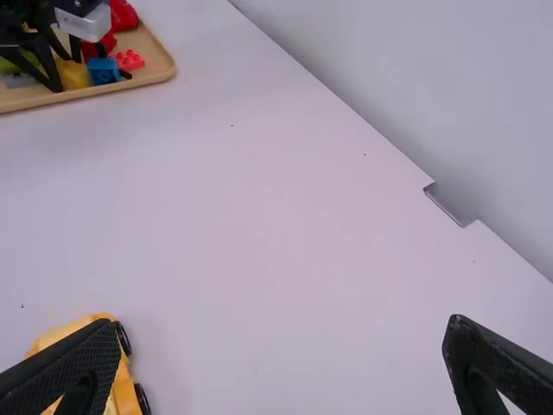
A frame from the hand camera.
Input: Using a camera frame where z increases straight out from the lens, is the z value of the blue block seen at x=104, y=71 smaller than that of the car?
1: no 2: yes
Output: 1: no
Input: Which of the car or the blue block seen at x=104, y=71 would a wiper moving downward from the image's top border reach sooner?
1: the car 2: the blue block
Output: 2: the blue block
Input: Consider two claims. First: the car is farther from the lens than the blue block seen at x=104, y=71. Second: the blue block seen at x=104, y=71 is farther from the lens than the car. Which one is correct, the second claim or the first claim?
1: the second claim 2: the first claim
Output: 1: the second claim
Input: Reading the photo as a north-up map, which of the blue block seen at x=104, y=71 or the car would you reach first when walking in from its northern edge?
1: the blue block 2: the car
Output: 1: the blue block
